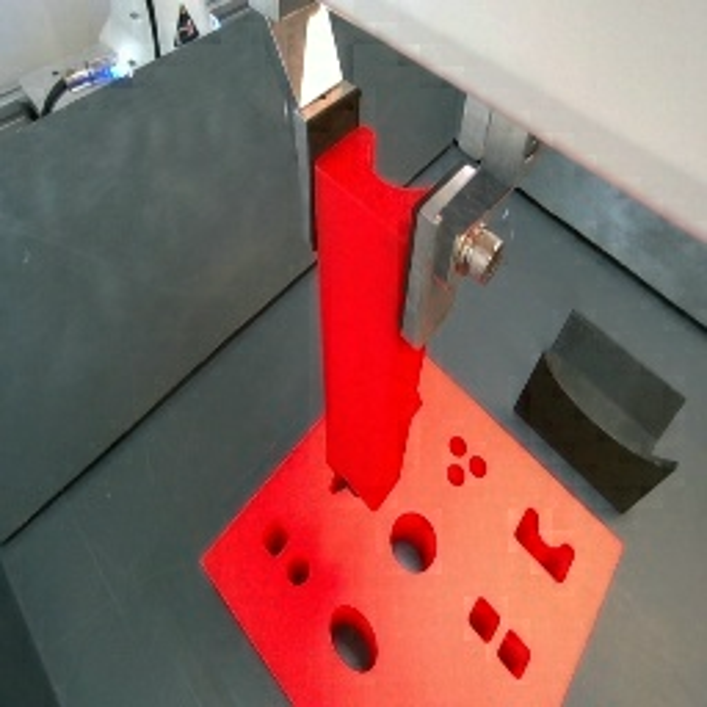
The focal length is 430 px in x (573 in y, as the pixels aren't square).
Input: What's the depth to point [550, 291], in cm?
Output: approximately 50.9 cm
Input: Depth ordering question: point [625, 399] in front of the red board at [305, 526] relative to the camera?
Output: no
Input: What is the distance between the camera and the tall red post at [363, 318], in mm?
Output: approximately 148 mm
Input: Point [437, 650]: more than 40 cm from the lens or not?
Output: no
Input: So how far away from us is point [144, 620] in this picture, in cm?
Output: approximately 33.5 cm
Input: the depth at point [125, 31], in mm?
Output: approximately 507 mm
